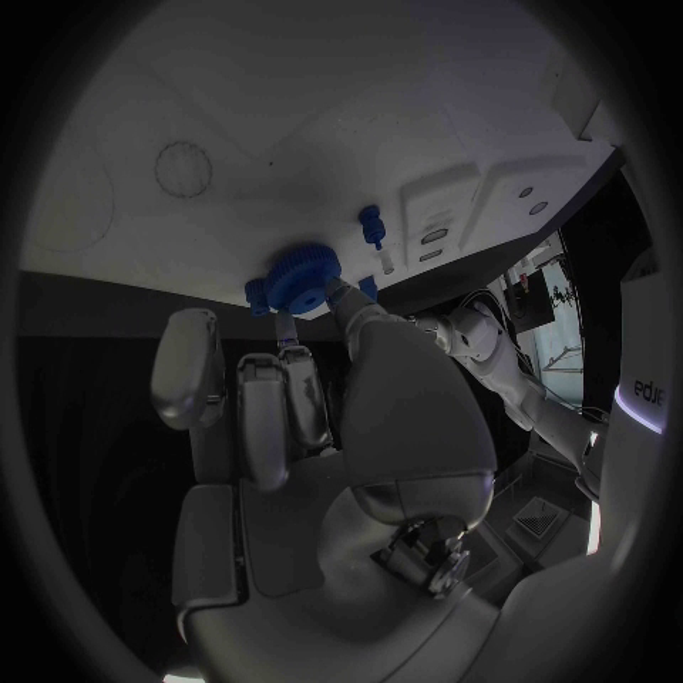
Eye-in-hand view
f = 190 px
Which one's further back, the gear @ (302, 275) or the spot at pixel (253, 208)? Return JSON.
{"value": "gear @ (302, 275)"}
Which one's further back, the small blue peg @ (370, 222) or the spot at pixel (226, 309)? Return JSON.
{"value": "spot at pixel (226, 309)"}
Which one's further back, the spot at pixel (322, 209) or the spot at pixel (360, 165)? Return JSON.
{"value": "spot at pixel (322, 209)"}
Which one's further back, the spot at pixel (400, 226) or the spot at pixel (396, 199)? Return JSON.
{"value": "spot at pixel (400, 226)"}
